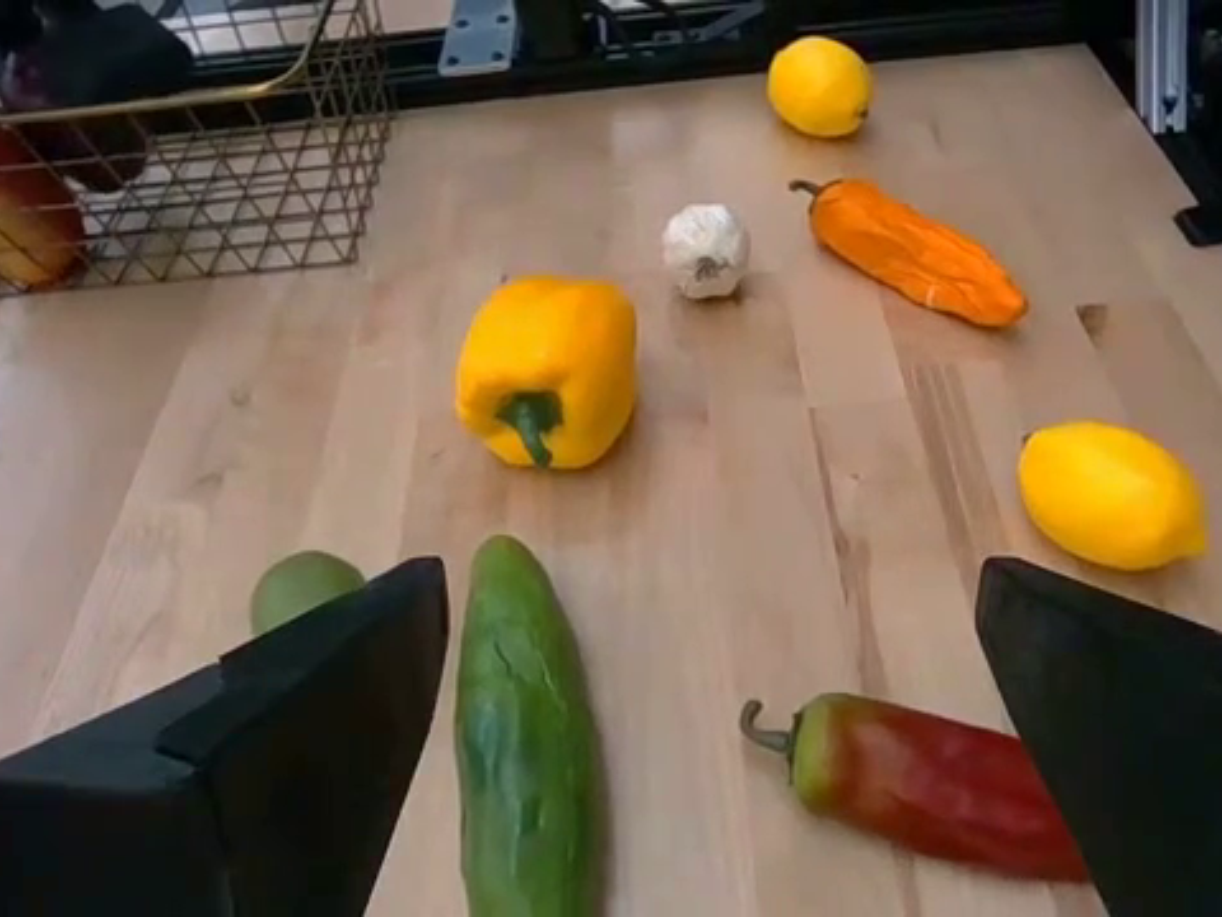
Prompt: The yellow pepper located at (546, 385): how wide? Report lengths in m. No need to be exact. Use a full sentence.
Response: A gripper closing on the yellow pepper located at (546, 385) needs an opening of about 0.08 m.

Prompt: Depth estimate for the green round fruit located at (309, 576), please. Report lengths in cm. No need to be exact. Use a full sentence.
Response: The green round fruit located at (309, 576) sits 31 cm from the camera.

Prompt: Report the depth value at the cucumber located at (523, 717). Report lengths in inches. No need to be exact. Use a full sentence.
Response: Seen from the camera, the cucumber located at (523, 717) lies at a depth of 11 in.

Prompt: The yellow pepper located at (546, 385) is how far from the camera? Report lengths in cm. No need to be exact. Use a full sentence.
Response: The yellow pepper located at (546, 385) appears at a camera distance of 33 cm.

